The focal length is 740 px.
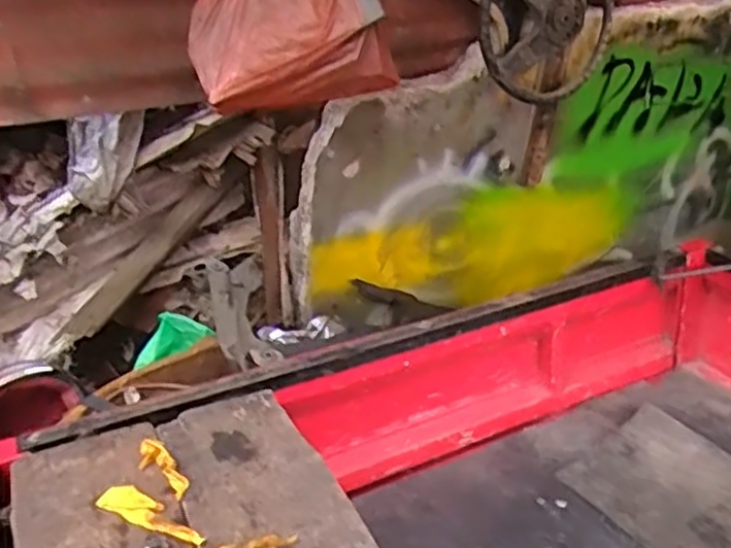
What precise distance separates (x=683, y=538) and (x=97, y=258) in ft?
4.36

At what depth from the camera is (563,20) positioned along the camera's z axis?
5.095 ft

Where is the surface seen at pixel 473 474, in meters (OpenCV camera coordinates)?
(0.201, 0.370, 1.379)

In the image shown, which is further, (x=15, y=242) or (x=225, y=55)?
(x=15, y=242)

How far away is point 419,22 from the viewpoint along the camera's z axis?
1706mm

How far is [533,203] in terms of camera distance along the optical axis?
202.4 cm

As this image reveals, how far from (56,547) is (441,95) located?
1.31 meters

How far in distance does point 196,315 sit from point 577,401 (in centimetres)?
103.7

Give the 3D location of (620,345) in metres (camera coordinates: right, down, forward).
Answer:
(0.538, 0.151, 1.543)

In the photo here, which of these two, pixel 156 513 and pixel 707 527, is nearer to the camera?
pixel 156 513

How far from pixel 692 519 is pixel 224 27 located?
3.776 ft

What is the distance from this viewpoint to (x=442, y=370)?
4.559 ft

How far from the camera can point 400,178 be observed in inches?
71.59

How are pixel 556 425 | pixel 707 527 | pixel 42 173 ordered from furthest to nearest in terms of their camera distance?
pixel 42 173 > pixel 556 425 > pixel 707 527

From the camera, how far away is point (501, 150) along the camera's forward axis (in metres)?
1.90

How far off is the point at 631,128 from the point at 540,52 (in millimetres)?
526

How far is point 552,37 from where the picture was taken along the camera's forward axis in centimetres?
158.2

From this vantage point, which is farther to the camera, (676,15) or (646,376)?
(676,15)

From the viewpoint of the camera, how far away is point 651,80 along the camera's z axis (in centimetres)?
192.3

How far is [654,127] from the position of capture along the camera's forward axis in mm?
2025

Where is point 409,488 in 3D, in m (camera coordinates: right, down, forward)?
(0.082, 0.389, 1.358)

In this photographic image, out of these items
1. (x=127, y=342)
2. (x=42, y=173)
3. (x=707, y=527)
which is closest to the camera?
(x=707, y=527)

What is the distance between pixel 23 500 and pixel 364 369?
55.6 centimetres
